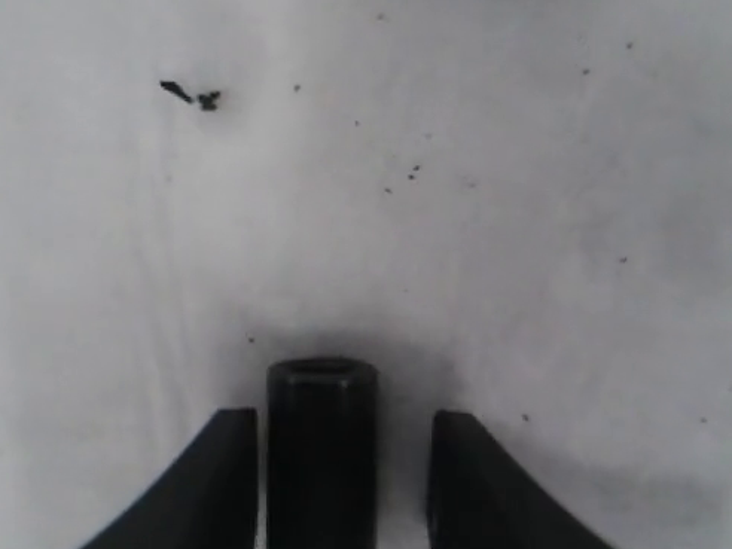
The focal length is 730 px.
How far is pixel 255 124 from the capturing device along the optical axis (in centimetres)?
12.5

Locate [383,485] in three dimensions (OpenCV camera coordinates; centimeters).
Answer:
(0.3, 3.6, 12.6)

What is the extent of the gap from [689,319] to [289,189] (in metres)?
0.07

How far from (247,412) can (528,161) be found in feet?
0.20

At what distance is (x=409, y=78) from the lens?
0.12 m

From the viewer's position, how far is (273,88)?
125 millimetres

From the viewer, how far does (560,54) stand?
0.12 metres

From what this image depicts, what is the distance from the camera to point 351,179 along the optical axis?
0.408ft

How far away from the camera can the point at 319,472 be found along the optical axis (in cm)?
11.1

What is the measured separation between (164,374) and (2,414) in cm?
3.0

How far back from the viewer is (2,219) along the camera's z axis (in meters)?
0.13

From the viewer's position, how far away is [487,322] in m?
0.12

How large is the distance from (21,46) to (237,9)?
0.04 meters

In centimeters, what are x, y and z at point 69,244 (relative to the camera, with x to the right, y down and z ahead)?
(-5.2, -0.5, 12.8)

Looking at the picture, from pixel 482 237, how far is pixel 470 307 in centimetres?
1.2

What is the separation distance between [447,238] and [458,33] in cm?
3.4

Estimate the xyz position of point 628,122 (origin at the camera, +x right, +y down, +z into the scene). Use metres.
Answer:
(0.043, -0.025, 0.121)

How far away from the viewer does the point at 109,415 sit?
0.13 m
